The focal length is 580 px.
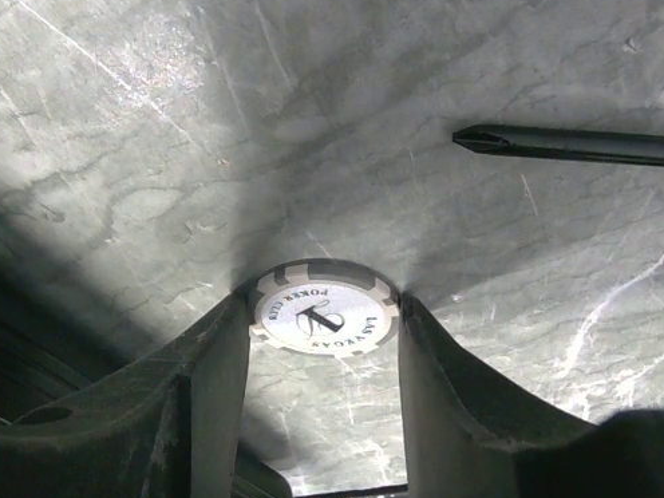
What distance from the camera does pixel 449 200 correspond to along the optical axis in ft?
0.389

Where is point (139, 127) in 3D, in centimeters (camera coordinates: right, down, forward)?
(-3.5, -2.2, 10.7)

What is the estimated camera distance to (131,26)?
0.300 feet

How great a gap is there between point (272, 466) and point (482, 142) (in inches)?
7.38

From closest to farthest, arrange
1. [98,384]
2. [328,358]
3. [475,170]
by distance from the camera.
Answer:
[98,384]
[475,170]
[328,358]

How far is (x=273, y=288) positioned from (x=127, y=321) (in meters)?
0.047

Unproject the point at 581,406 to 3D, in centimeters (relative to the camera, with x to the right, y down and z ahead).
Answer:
(8.2, 5.2, 19.0)

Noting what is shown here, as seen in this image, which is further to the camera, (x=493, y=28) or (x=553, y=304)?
(x=553, y=304)

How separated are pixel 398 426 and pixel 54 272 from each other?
12.7 centimetres

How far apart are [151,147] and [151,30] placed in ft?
0.084

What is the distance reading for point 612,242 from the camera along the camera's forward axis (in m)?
0.127

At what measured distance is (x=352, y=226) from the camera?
12.6cm

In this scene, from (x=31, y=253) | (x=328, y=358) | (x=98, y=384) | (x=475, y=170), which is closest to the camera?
(x=98, y=384)

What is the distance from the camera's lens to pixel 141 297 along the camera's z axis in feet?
0.496

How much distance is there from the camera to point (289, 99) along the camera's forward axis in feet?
0.332

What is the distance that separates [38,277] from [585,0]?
0.441ft

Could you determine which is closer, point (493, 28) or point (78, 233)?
point (493, 28)

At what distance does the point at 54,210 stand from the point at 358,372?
97 mm

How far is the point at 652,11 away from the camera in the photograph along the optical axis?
8.5 cm

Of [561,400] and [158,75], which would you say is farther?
[561,400]

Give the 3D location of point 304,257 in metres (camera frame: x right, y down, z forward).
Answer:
(-0.006, 0.002, 0.136)

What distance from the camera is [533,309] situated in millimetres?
148

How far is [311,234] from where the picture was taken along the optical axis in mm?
129
